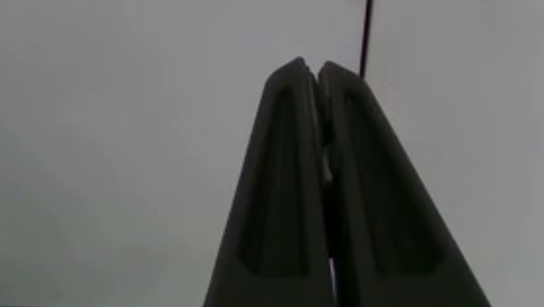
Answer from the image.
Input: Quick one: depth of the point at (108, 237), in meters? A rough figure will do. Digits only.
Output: 0.56
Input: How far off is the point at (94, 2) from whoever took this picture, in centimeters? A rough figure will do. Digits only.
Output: 38
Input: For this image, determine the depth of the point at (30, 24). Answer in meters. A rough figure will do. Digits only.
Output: 0.40
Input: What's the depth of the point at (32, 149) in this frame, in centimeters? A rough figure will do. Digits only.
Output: 49
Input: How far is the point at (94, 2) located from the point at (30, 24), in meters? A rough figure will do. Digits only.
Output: 0.05
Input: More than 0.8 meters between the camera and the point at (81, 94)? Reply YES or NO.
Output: NO
